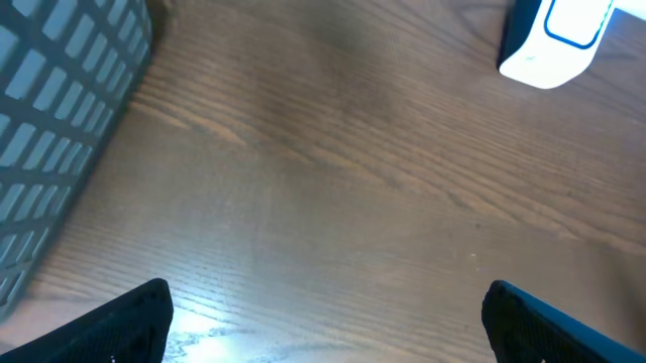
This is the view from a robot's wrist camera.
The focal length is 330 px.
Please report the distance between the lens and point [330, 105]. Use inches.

approximately 14.8 in

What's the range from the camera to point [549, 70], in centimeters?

approximately 40.0 cm

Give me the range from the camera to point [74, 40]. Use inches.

approximately 7.3 in

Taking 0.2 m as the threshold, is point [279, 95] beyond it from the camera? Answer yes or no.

yes

